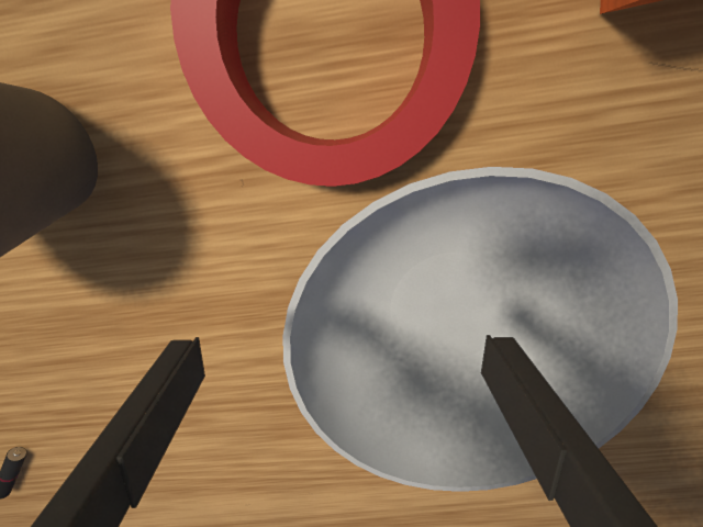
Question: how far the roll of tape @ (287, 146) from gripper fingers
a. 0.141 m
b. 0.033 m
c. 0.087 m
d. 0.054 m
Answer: c

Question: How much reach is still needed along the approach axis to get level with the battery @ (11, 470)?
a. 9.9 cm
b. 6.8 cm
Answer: a

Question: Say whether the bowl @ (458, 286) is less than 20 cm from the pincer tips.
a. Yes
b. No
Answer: a

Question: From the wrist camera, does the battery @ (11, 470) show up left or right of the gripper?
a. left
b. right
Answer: a

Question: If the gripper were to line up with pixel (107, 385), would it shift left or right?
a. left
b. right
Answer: a

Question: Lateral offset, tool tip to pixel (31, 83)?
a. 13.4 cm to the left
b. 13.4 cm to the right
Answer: a

